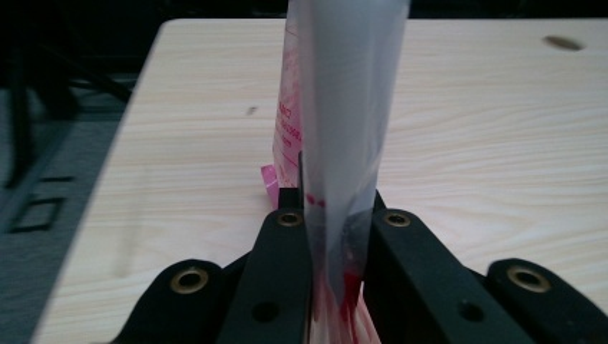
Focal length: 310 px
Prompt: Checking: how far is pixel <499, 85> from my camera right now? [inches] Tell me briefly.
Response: Looks like 13.7 inches.

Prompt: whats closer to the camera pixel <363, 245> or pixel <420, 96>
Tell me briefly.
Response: The nearer one is pixel <363, 245>.

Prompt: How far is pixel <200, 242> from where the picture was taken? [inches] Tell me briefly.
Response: Approximately 7.5 inches.

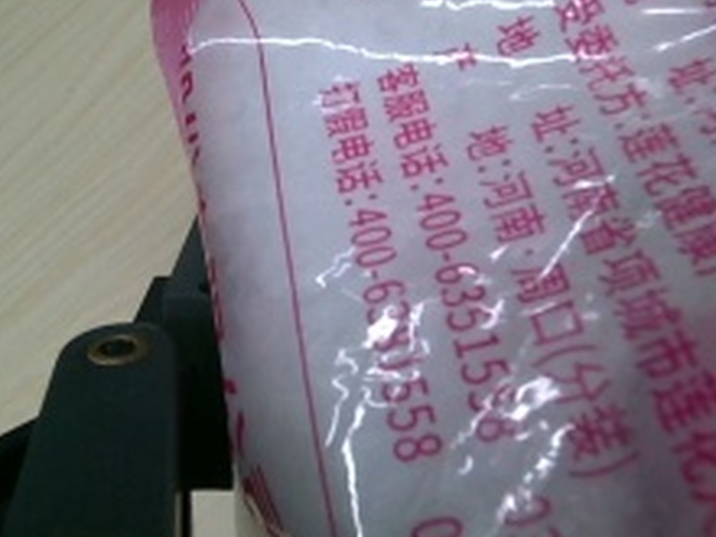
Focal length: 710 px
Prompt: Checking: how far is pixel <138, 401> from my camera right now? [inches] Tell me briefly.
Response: Looks like 2.7 inches.

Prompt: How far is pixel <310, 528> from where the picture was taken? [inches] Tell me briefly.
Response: Approximately 2.8 inches.

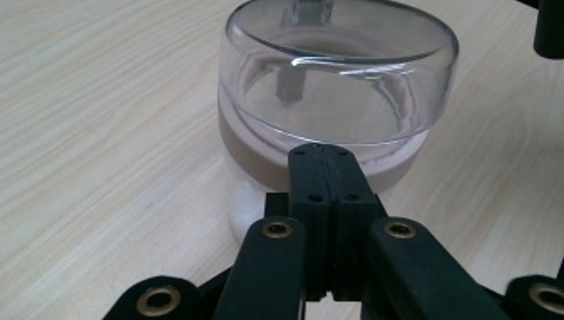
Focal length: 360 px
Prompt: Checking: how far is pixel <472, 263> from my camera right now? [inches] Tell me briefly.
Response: Looks like 7.8 inches.

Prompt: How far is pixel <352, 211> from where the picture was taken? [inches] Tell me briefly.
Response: Approximately 3.2 inches.

